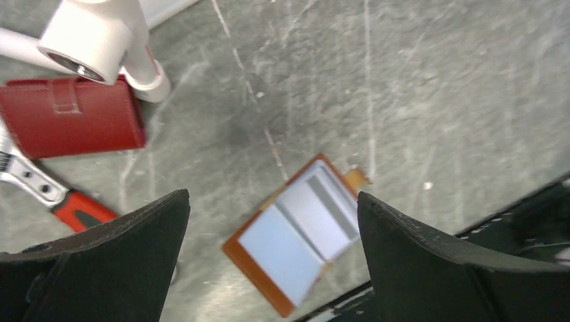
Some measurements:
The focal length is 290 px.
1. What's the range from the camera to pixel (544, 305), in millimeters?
46 mm
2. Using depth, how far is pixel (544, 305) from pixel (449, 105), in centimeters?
40.7 cm
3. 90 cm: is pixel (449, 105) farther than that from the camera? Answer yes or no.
No
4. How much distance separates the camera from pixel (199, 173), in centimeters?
31.9 cm
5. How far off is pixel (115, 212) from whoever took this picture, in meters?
0.298 m
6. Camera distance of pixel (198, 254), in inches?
12.2 in
